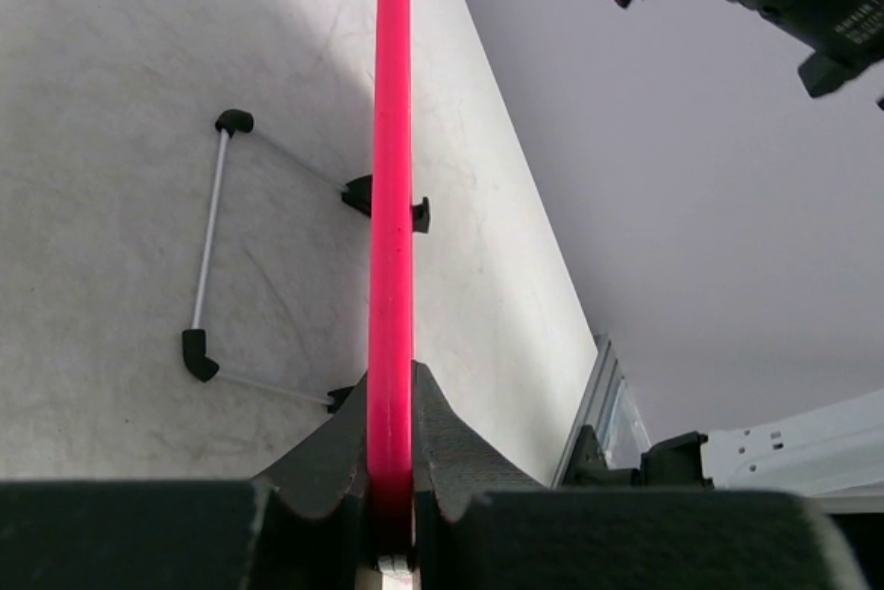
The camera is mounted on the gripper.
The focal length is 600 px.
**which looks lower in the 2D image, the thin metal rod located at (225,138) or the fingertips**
the fingertips

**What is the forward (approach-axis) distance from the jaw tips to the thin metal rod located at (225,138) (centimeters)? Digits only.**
19.7

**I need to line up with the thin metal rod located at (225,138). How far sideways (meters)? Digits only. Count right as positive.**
-0.096

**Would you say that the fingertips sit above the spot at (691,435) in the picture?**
yes

